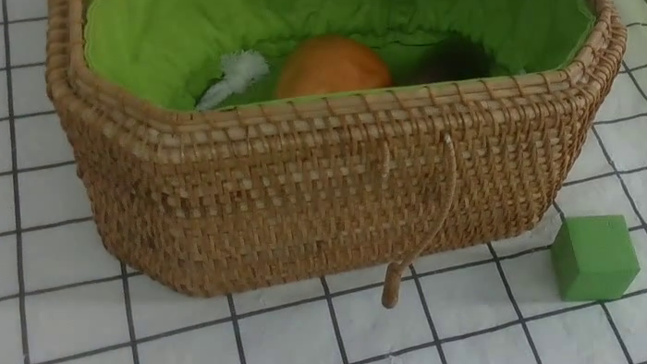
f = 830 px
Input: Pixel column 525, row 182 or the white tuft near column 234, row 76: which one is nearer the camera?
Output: Pixel column 525, row 182.
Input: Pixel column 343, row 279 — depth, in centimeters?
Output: 46 cm.
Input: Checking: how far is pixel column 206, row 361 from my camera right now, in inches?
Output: 17 in.
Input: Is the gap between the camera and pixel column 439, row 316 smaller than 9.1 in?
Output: No.
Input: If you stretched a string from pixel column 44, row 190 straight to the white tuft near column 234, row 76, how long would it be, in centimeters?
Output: 12 cm.
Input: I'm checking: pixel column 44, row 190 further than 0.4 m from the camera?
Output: Yes.
